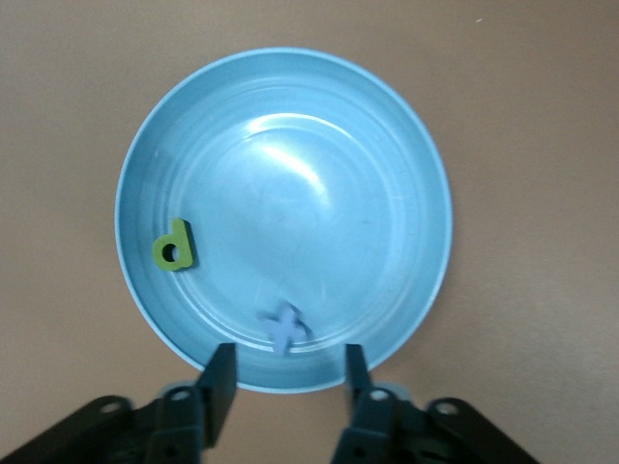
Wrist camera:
would 3.3 centimeters of forward travel leave the gripper short of the small green letter Answer: yes
Quick check: fingertips to the glossy medium blue round plate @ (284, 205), along the approach axis, how far? In centimeters, please. Answer: ~7.8 centimeters
How far above or below the gripper's pointing line is the glossy medium blue round plate in the wrist camera image? In centimeters, please. Answer: 7.5 centimeters up
For a straight-on approach to the small green letter, what lateral and vertical repositioning does the gripper need first? In centimeters, please. Answer: 8.1 centimeters to the left, 4.2 centimeters up
how far left or right do the fingers have to go to be in line with the glossy medium blue round plate
In centimeters, please. Answer: 0.7 centimeters to the left
